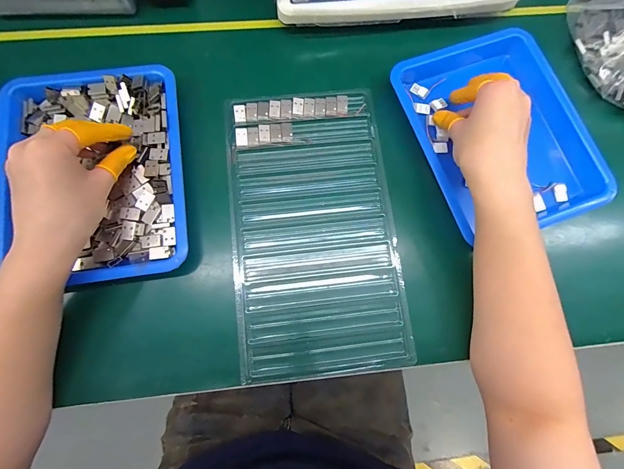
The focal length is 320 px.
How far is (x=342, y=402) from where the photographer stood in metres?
0.460

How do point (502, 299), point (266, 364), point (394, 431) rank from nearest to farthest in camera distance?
point (502, 299), point (266, 364), point (394, 431)

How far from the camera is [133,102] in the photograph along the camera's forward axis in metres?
0.323

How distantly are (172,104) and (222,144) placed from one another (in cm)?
6.0

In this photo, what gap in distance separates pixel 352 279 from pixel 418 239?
0.098m

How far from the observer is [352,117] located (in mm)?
349

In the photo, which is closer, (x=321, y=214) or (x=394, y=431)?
(x=321, y=214)

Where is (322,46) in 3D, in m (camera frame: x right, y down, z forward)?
(0.013, -0.230, 0.388)

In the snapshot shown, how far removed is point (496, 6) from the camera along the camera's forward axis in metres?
0.360

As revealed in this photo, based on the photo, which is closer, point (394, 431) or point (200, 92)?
point (200, 92)

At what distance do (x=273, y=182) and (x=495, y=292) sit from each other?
0.768 feet

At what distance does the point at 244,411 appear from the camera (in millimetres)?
444

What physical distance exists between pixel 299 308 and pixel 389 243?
112mm

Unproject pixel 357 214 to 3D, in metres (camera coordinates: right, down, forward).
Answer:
(0.049, -0.021, 0.333)

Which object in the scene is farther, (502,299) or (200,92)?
(200,92)

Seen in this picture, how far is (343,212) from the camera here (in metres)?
0.335

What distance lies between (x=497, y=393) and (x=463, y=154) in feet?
0.697

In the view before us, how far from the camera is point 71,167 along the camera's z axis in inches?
9.45

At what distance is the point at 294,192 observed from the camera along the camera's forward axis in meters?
0.338

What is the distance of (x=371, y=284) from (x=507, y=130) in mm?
178

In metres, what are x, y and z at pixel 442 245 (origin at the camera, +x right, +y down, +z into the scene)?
(0.145, 0.012, 0.352)

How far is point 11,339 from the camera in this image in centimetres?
24.2

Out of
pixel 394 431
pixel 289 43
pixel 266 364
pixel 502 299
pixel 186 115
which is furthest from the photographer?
pixel 394 431
